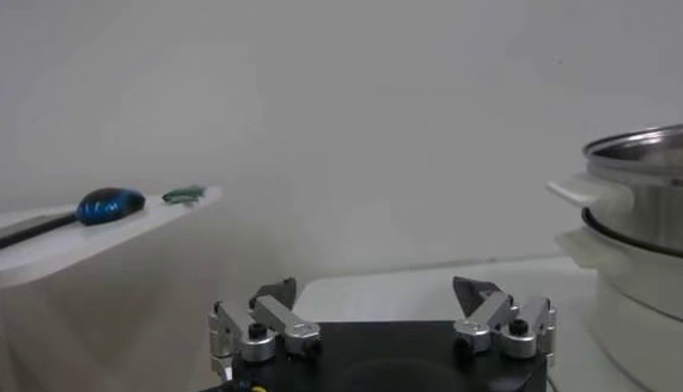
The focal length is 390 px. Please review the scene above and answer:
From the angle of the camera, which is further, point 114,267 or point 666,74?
point 114,267

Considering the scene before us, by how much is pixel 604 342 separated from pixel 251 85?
0.621m

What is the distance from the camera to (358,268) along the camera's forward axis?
75.0 cm

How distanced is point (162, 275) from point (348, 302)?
1.402 feet

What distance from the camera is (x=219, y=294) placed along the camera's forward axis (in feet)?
2.681

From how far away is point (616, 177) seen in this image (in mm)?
329

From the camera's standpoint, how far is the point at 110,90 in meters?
0.722

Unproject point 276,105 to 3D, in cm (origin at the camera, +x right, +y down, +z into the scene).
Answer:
(-11.2, -15.8, 68.9)

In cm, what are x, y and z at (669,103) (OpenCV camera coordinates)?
(51.9, -14.7, 59.6)

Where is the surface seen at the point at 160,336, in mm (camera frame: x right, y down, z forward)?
(-394, 306, 869)

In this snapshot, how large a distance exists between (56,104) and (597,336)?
935mm

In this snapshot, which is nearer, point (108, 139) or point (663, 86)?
point (663, 86)

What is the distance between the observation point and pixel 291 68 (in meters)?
0.669

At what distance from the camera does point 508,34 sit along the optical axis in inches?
23.92

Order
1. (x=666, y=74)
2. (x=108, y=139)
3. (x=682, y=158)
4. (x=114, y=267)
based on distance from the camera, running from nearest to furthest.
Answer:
(x=682, y=158) < (x=666, y=74) < (x=108, y=139) < (x=114, y=267)

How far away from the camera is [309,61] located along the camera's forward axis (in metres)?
0.661

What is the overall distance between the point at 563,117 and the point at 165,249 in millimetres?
777

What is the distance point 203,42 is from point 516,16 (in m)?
0.516

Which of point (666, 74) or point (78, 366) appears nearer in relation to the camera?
point (666, 74)

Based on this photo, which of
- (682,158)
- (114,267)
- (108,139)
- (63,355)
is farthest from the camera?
(63,355)

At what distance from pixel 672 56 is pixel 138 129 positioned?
2.970 ft

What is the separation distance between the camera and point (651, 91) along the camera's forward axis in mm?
596

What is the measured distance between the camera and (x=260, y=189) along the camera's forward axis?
73.6 centimetres
